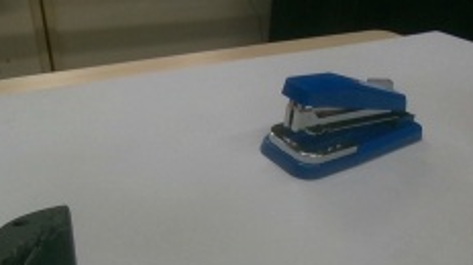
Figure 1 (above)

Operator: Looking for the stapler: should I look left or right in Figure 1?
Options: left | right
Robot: right
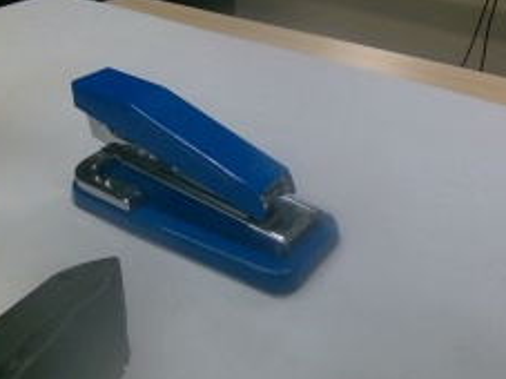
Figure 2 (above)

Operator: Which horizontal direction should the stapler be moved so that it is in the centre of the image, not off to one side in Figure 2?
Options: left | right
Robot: right
